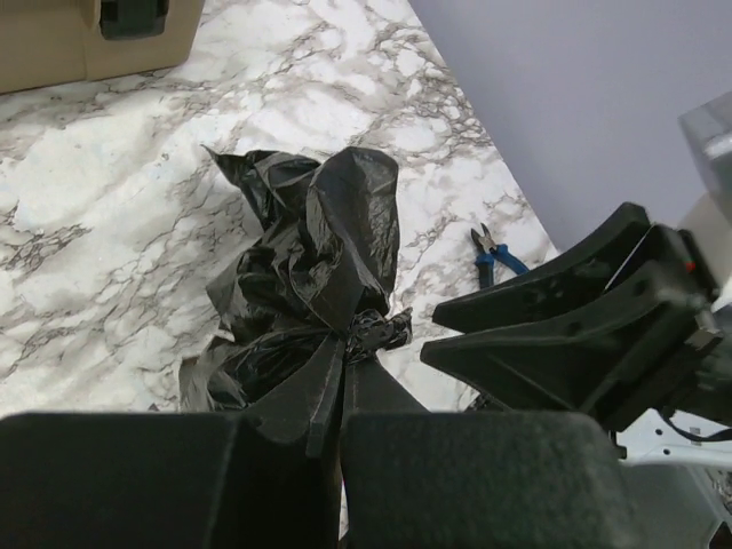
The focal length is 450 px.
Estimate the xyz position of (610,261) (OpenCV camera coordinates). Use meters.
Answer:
(0.120, -0.009, 0.222)

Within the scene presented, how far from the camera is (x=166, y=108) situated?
0.46 m

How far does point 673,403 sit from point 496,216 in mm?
486

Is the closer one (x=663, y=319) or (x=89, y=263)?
(x=663, y=319)

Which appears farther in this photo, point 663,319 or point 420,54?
point 420,54

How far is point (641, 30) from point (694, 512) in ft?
2.38

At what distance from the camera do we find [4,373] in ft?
1.14

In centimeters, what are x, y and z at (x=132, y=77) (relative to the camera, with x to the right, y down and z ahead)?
(-24.4, -20.8, 45.4)

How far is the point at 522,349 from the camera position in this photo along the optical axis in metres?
0.21

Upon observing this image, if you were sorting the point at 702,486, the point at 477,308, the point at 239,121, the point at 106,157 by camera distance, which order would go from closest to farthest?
the point at 477,308, the point at 106,157, the point at 239,121, the point at 702,486

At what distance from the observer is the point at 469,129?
2.239 feet

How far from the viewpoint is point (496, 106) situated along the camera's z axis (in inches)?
27.76

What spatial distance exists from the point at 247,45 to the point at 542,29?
39.6cm

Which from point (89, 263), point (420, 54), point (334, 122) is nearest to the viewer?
point (89, 263)

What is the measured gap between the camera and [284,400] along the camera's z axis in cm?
8.5

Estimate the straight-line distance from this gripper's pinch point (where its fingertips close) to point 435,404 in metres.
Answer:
0.41

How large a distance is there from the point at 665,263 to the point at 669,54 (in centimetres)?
48.6

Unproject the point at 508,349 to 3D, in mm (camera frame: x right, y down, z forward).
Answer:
(66, 33, 215)

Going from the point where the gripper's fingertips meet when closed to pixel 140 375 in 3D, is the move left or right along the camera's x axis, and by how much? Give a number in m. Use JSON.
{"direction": "left", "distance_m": 0.196}

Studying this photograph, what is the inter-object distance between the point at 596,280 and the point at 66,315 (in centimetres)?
40.4

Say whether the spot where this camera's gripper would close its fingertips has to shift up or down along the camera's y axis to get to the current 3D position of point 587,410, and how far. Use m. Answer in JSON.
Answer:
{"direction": "down", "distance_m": 0.042}

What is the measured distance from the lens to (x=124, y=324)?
1.301ft

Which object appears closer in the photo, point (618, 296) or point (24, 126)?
point (618, 296)

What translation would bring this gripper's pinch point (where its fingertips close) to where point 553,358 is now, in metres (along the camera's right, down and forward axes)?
(0.090, 0.017, 0.054)

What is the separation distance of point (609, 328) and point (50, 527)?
191 mm

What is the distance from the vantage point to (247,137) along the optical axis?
500 mm

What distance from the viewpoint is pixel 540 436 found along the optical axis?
32mm
